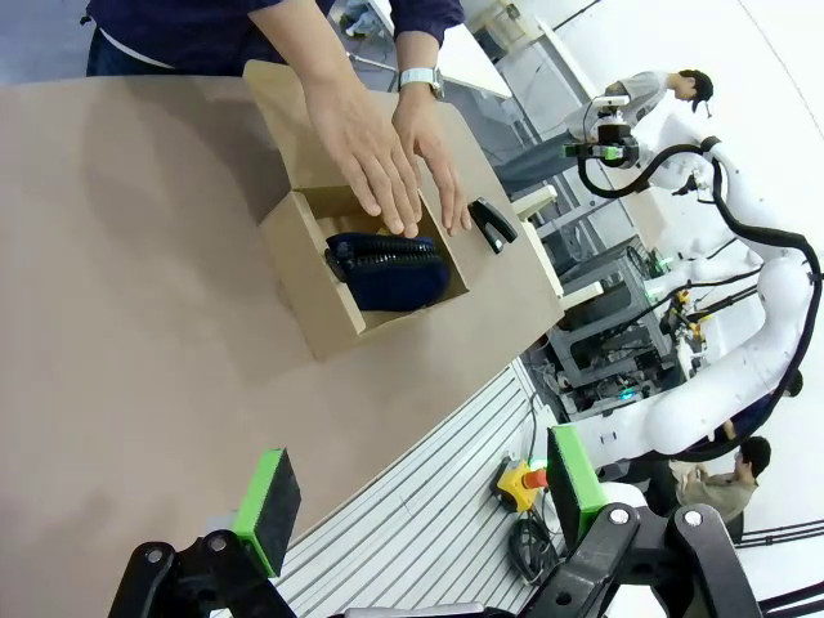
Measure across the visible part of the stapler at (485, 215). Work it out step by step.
Real span ≈ 10.8 cm
Opposite edges: (475, 201), (505, 242)
Span in the image = √((505 - 475)² + (242 - 201)²) = 51 px
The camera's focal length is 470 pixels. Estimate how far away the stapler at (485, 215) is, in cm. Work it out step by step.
Depth = focal length · real span / span in the image = 470 · 10.8 / 51 = 99.5 cm
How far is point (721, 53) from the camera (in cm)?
273.9
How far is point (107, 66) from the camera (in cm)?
54.5
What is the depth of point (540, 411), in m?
1.097
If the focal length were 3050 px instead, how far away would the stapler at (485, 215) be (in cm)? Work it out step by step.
Depth = focal length · real span / span in the image = 3050 · 10.8 / 51 = 645.9 cm
